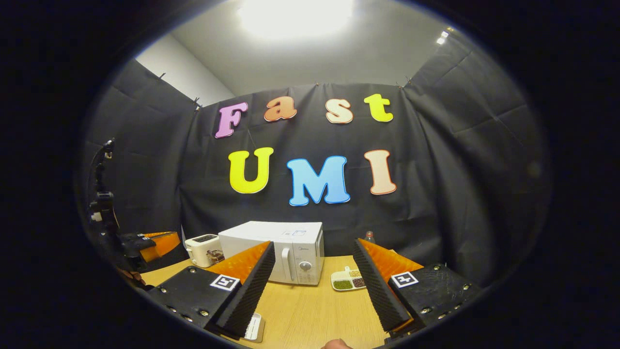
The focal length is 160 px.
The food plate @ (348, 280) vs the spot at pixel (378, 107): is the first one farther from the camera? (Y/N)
N.
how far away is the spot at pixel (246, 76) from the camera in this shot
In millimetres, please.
1762
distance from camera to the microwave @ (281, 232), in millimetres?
581
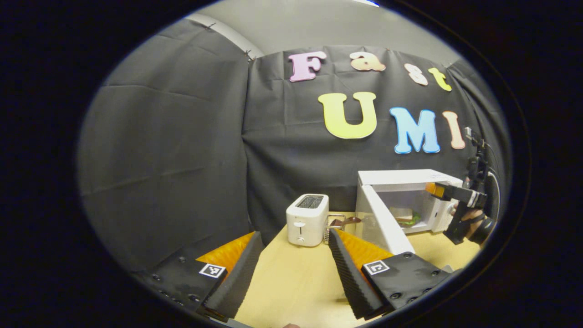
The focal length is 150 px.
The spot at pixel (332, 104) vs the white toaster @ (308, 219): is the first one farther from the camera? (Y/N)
Y.
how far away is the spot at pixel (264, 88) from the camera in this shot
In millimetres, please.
882
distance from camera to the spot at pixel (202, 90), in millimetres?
569
